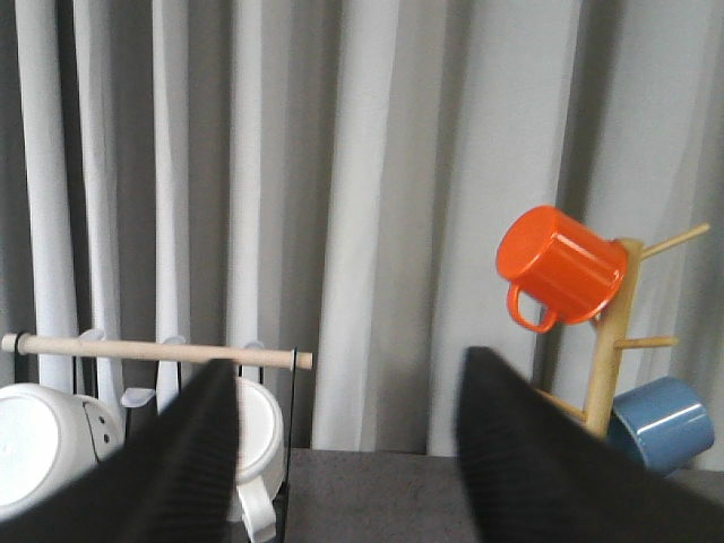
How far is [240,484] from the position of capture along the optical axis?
1.209 ft

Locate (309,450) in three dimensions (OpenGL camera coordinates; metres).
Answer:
(-0.060, -0.231, -0.630)

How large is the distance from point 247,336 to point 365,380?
0.136 metres

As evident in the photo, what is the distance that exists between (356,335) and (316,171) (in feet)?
0.591

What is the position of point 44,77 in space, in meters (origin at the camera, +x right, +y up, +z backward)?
(-0.296, 0.158, -0.521)

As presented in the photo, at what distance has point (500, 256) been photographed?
440 millimetres

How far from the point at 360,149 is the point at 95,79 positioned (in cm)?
25.5

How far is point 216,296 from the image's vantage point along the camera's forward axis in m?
0.614

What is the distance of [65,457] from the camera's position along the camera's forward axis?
1.220ft

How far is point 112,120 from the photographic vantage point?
551mm

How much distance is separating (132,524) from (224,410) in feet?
0.119

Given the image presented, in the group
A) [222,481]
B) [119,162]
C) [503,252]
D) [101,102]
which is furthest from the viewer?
[119,162]

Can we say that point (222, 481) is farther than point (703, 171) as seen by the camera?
No

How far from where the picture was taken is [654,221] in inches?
22.22

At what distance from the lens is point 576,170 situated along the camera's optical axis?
1.947 ft

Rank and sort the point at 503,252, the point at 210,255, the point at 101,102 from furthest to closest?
the point at 210,255 > the point at 101,102 > the point at 503,252

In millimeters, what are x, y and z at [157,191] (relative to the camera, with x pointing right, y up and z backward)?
(-204, 55, -555)

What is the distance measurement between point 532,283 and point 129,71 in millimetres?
435

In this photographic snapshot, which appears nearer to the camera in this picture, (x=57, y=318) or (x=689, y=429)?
(x=689, y=429)

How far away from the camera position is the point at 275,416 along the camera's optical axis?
394 millimetres

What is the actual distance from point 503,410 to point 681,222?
577 millimetres

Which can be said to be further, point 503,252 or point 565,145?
point 565,145

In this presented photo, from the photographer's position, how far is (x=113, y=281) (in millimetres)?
581
